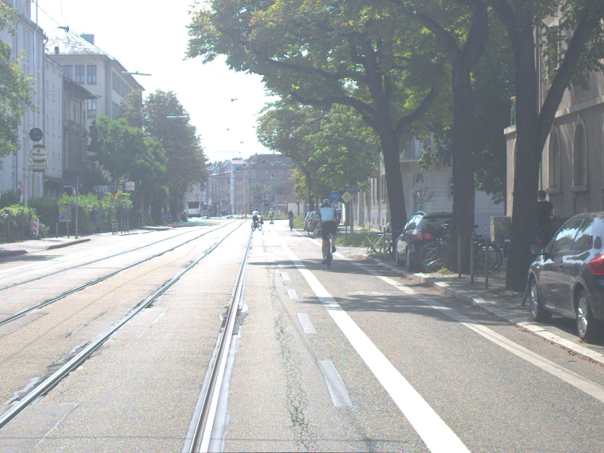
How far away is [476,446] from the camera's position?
28.1 ft

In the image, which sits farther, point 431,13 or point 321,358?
point 431,13

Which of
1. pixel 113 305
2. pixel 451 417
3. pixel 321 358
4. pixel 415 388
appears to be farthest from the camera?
pixel 113 305

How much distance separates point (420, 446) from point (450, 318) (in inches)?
418

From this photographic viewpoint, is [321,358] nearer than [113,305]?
Yes

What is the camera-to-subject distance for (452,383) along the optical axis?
11525 mm

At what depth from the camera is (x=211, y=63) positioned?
42.6 m

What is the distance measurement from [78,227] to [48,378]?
60602 mm

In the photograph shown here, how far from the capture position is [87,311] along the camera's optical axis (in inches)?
760

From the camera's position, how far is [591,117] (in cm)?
3452

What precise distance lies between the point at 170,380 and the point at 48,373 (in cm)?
129

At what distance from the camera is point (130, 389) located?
10940 millimetres

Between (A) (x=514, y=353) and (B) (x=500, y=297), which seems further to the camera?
(B) (x=500, y=297)

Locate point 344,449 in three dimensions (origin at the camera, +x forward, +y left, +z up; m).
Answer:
(8.31, -0.27, -1.42)

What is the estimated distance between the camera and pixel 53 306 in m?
20.9

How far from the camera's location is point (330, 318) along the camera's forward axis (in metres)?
18.4

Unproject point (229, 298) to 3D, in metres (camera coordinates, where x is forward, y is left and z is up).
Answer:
(22.26, 1.24, -1.23)

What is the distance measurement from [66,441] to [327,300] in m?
13.5

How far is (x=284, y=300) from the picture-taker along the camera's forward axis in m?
21.8

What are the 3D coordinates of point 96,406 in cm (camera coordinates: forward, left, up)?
(1000, 160, -138)

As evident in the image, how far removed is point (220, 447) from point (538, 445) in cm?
210

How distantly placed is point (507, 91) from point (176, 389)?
1689 inches

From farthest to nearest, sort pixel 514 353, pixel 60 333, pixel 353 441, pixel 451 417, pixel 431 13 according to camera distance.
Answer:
pixel 431 13
pixel 60 333
pixel 514 353
pixel 451 417
pixel 353 441
